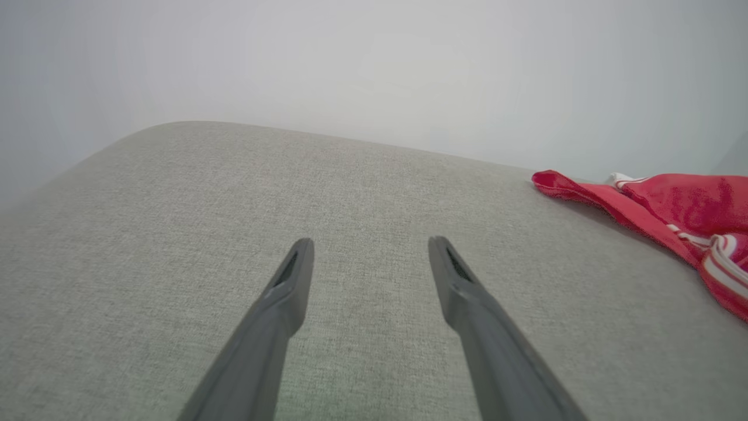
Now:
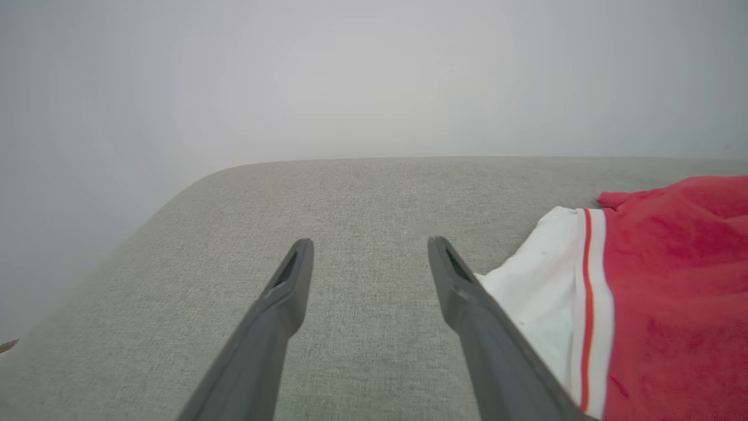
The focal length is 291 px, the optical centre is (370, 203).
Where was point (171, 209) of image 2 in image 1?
[112, 152]
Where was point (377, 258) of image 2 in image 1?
[331, 228]
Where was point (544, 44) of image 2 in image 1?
[516, 60]
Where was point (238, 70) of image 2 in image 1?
[209, 19]
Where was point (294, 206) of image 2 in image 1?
[252, 168]
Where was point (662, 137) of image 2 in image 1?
[601, 165]
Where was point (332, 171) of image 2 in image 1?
[296, 141]
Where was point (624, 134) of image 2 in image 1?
[570, 158]
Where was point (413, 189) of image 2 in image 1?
[376, 170]
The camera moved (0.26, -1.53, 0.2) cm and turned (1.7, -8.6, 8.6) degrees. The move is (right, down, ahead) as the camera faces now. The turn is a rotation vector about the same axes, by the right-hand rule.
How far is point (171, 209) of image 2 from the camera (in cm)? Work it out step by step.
In image 1: (112, 152)
Lens distortion: too large to triangulate
Depth ≈ 35.6 cm
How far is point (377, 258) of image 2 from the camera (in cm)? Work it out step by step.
In image 1: (331, 228)
Lens distortion: small
With the camera's turn undone = (331, 228) rotated by (-1.7, 8.6, -8.6) degrees = (379, 239)
Shift in y = 239 − 258 = -19 px
Pixels from centre = 239 − 203 = 36 px
Depth = (focal length × move down − pixels from centre × move ahead) ÷ shift = (291 × (-1.53) − 36 × 0.2) ÷ (-19) = (-445.23 − 7.2) ÷ (-19) = -452.43 ÷ (-19) = 23.8 cm
